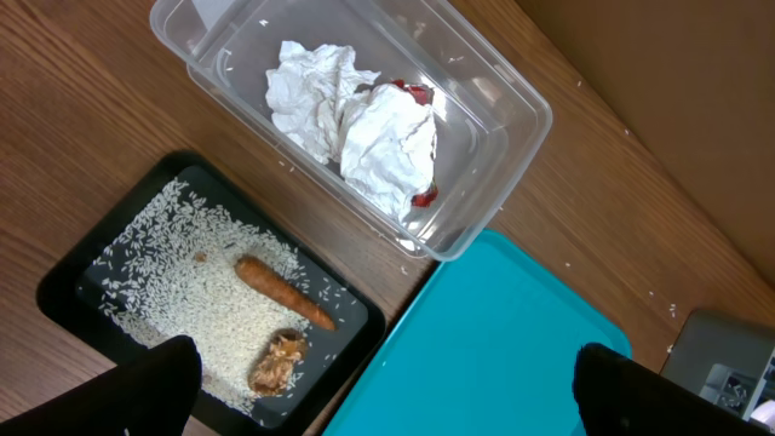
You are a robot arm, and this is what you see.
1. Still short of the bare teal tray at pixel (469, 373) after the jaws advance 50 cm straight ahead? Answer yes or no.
No.
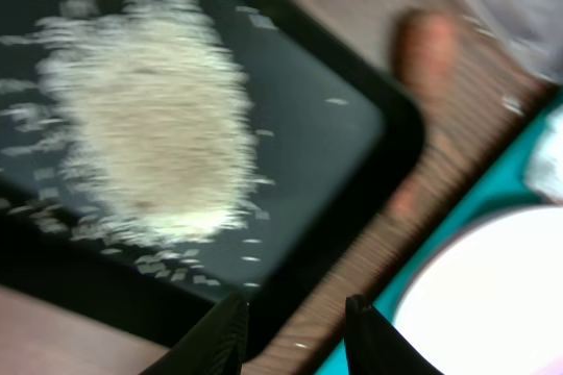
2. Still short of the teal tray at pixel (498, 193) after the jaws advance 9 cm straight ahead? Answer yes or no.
Yes.
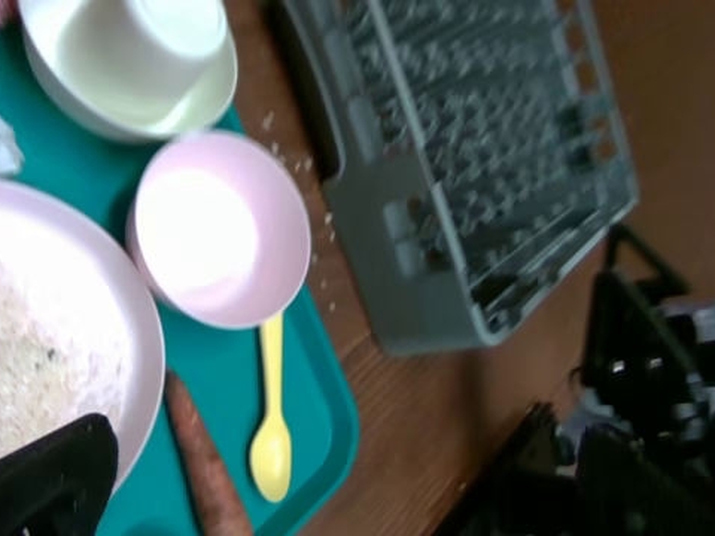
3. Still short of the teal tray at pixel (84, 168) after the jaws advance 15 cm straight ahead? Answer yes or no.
Yes.
